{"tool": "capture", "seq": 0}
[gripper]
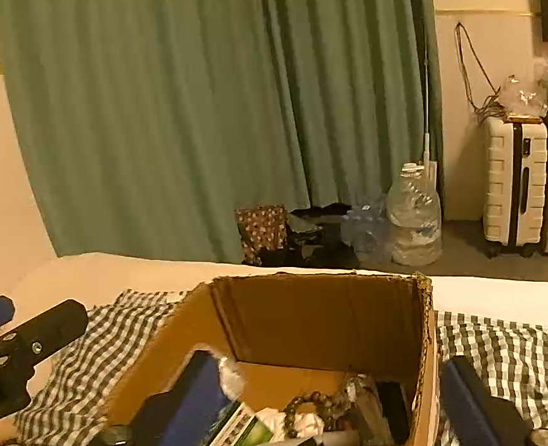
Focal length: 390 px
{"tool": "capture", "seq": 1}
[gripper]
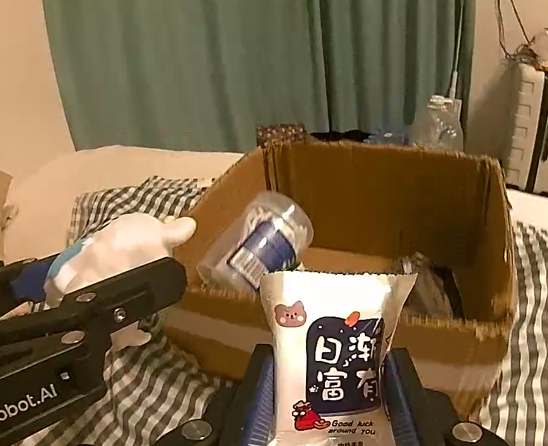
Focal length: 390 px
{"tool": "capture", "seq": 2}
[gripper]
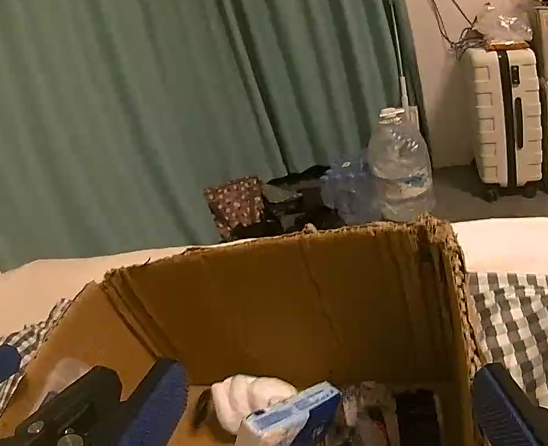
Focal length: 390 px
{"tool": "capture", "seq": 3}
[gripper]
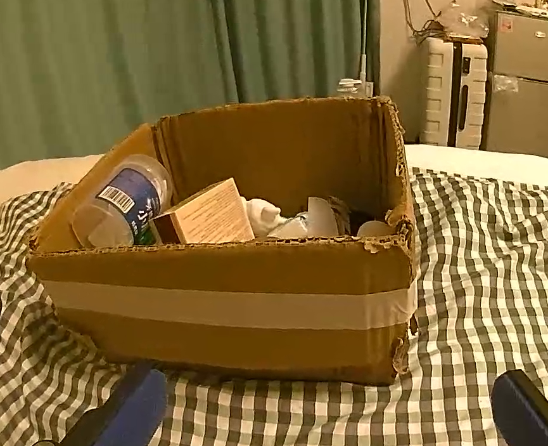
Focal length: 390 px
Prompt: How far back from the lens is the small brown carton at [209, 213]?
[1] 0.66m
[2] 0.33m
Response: 2

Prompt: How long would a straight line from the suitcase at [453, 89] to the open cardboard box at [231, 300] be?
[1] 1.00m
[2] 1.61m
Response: 2

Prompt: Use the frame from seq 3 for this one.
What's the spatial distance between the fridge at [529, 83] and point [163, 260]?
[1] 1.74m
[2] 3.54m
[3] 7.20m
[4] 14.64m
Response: 1

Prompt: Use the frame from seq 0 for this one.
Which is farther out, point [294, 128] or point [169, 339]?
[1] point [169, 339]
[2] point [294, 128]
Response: 2

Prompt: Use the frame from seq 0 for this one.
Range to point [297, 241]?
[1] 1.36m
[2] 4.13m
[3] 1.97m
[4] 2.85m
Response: 3

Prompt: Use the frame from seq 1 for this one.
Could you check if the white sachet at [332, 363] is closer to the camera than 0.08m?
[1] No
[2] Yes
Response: 1

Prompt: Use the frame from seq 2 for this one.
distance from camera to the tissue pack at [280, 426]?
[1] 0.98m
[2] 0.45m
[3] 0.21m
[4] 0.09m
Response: 3

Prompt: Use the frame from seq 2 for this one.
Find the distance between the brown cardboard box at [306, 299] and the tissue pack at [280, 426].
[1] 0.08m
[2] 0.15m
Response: 1

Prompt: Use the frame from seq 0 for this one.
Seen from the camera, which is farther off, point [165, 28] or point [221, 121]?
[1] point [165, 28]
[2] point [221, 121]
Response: 2

